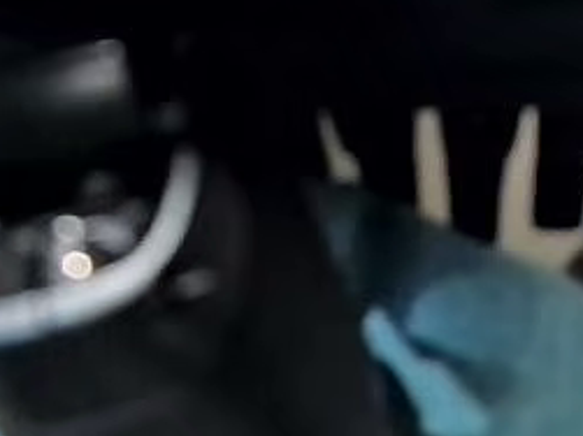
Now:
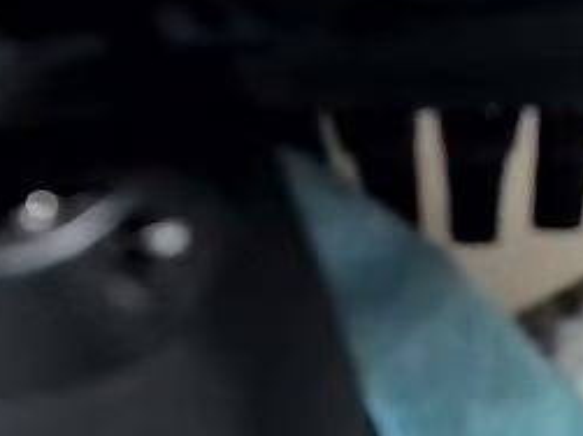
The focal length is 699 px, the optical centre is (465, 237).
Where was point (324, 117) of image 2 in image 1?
on the gripper
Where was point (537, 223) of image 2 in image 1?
on the gripper
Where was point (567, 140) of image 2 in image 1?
on the gripper
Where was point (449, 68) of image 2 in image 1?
on the gripper
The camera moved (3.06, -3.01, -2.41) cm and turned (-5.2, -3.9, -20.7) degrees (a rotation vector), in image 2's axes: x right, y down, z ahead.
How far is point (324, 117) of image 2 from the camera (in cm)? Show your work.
Same point in image 1: it moves with the camera, so can't triangulate
Depth by eye ≈ 12.4 cm
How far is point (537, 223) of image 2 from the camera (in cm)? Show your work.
Same point in image 1: it moves with the camera, so can't triangulate
Depth by eye ≈ 15.7 cm
